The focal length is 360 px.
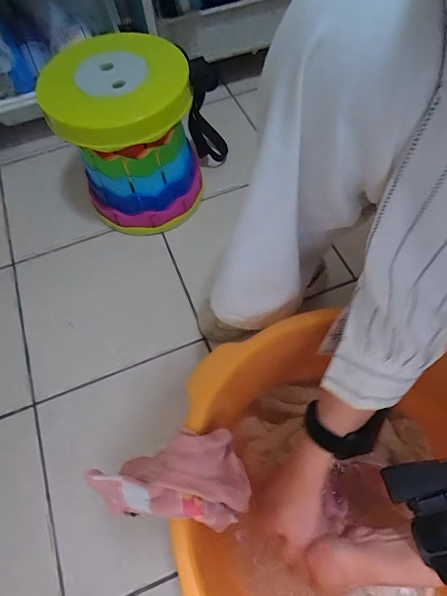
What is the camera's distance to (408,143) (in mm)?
230

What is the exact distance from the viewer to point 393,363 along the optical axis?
0.304 m

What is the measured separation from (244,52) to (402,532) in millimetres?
1024

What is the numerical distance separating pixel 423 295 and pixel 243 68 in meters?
0.892

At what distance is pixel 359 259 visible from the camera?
0.634 metres

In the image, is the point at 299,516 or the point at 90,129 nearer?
the point at 299,516

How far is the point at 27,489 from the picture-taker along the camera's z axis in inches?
22.73

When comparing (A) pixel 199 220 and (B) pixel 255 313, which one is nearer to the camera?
(B) pixel 255 313

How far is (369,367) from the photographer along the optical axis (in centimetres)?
31.0

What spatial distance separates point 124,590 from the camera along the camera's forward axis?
0.468 m

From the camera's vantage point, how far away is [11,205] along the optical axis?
3.025 feet

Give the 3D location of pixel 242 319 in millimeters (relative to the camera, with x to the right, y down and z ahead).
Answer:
(22, 25, 408)

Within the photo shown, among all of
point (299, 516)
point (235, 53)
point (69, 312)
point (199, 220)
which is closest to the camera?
point (299, 516)

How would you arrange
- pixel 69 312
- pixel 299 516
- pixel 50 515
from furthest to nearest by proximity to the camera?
pixel 69 312
pixel 50 515
pixel 299 516

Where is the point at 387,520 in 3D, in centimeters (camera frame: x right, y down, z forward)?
(20.9, 28.5, 44.9)

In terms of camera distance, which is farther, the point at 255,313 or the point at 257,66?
the point at 257,66

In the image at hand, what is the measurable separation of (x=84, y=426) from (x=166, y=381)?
14.8 centimetres

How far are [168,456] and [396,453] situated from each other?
0.336 meters

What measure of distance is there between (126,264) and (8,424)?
0.345 meters

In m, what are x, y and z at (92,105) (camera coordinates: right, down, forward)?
(-0.197, -0.287, 0.540)

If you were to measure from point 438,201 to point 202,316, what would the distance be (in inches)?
17.89

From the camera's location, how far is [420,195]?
238 mm

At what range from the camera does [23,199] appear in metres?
0.935
